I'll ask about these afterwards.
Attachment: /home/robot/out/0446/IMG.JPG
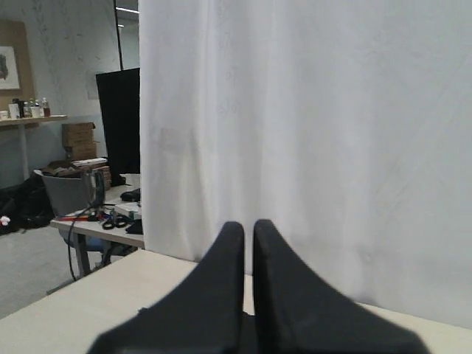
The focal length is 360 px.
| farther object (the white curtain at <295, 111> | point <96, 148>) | Point <96, 148> |
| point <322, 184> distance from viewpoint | 753 mm |
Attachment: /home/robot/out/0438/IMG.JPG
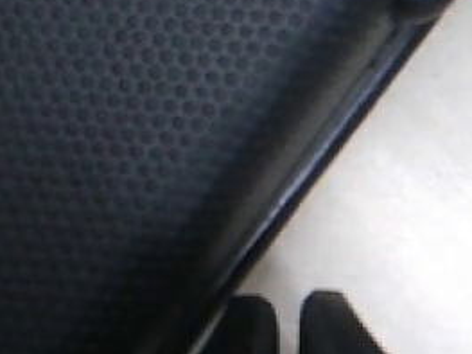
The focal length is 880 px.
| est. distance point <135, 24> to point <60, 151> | 18 mm |
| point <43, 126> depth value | 107 mm |
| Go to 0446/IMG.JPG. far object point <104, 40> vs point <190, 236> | Point <104, 40> |
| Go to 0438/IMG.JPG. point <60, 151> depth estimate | 107 mm |
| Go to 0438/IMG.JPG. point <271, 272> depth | 154 mm |
